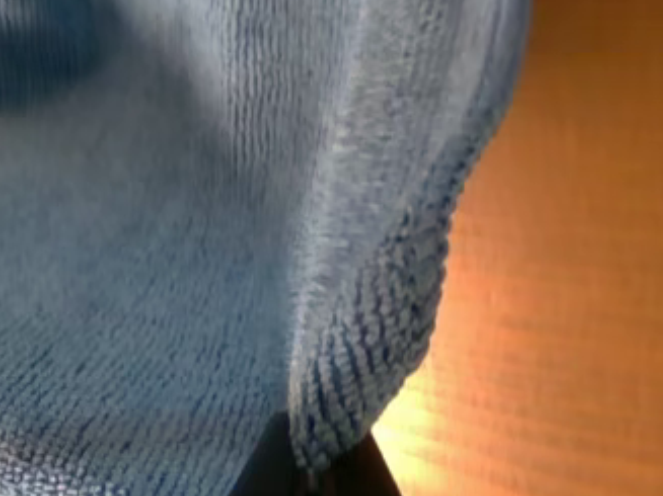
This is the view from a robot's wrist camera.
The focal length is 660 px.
**Question:** How far is the point at (23,324) to the point at (511,397)?
[A] 5.3 in
[B] 2.7 in
[C] 10.4 in
**Answer:** [A] 5.3 in

**Question:** Please tell me the depth of the point at (560,446) as seen from the camera.
[A] 7.8 in
[B] 4.0 in
**Answer:** [A] 7.8 in

**Question:** From where the camera sits, does the point at (23,324) lie nearer than the point at (629,474)?
[A] Yes
[B] No
**Answer:** [A] Yes

**Question:** I need the actual distance from the point at (629,474) to the point at (406,292), not the on-screen one.
[A] 5.7 in
[B] 9.0 in
[C] 14.2 in
[D] 3.6 in
**Answer:** [A] 5.7 in

**Question:** Which one is deeper in the image, the point at (27,73) or the point at (406,292)?
[A] the point at (27,73)
[B] the point at (406,292)
**Answer:** [A] the point at (27,73)

